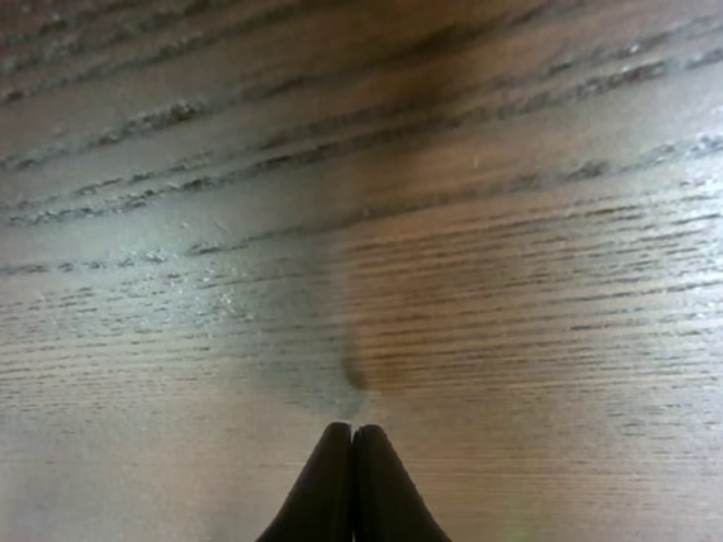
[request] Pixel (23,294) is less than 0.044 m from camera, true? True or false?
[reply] false
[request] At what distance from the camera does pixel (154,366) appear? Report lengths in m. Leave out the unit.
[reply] 0.101
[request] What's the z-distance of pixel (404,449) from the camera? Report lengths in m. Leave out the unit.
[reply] 0.109
